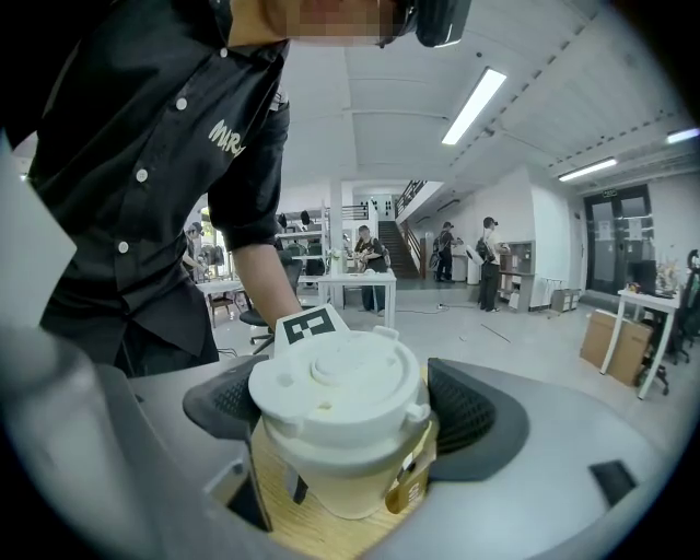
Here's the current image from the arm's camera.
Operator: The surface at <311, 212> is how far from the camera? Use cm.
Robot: Roughly 293.9 cm from the viewpoint.
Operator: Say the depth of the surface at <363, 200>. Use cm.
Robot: Around 596.7 cm.
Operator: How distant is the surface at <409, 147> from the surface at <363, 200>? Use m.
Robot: approx 3.659 m
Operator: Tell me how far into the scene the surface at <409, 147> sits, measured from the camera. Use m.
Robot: Somewhere near 2.395 m.
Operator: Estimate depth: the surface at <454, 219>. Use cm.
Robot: About 456.2 cm from the camera.
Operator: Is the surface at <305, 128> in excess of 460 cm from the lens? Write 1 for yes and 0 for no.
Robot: 0
